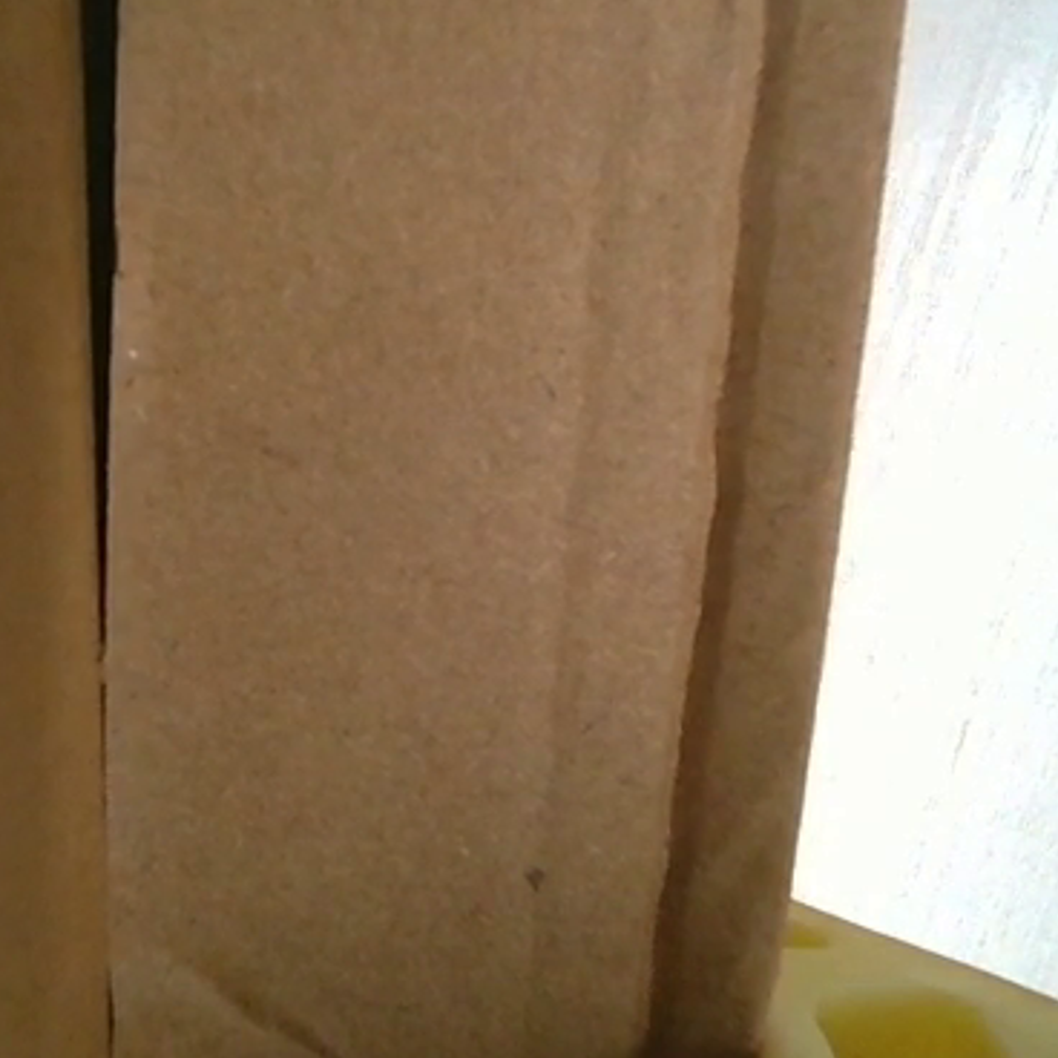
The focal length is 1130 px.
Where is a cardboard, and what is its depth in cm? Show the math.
Pixel: (504, 122)
Edge pixels: (113, 512), (835, 528)
Span in the image = sqrt((835 - 113)^2 + (528 - 512)^2) = 722 px
Real span ≈ 3.9 cm
Depth = focal length * real span / span in the image = 1130 * 3.9 / 722 = 6.1 cm
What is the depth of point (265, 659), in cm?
6.3
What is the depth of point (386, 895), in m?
0.07
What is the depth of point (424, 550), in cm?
6.2
